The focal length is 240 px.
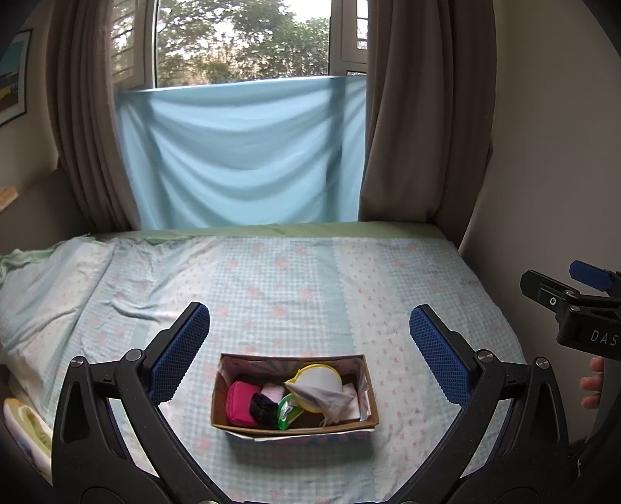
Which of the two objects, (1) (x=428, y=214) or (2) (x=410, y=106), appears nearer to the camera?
(2) (x=410, y=106)

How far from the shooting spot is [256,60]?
0.827 meters

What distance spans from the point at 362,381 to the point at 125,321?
73.7 cm

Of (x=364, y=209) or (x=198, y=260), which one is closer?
(x=198, y=260)

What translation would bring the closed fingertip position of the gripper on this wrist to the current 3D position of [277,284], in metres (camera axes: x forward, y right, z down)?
(0.629, -0.108, 0.119)

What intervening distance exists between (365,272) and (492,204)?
2.212ft

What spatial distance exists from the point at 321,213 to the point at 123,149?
3.765ft

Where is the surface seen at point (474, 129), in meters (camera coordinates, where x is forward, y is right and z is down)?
(0.771, 0.705, -0.463)

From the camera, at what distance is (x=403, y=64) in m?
0.657

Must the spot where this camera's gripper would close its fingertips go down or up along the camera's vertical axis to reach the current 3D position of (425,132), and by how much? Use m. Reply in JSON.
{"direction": "up", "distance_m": 0.445}

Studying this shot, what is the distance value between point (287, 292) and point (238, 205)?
25.97 inches

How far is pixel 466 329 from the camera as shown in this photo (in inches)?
23.00

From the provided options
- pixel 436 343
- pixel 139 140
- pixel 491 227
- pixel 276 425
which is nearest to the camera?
pixel 436 343

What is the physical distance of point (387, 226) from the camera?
103.3cm

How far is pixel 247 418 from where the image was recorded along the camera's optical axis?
0.371 metres

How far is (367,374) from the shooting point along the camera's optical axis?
1.409 feet

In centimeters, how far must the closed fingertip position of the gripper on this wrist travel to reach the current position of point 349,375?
49.0

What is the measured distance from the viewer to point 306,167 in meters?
1.127

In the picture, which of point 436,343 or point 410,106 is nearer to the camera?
point 436,343

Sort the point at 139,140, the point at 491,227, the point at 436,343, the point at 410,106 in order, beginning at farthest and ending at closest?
1. the point at 139,140
2. the point at 491,227
3. the point at 410,106
4. the point at 436,343

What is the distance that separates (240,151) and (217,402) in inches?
39.87

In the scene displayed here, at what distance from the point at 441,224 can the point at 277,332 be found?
0.924 metres

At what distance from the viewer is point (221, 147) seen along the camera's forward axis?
102.4 centimetres

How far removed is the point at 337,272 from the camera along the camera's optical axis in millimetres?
804

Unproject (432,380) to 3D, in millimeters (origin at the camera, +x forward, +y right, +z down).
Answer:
(476, 313, 371)

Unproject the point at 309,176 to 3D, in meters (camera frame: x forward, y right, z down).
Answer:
(1.158, -0.007, -0.299)

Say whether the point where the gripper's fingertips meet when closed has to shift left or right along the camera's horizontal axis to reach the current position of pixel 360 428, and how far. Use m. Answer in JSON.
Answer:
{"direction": "right", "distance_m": 0.093}
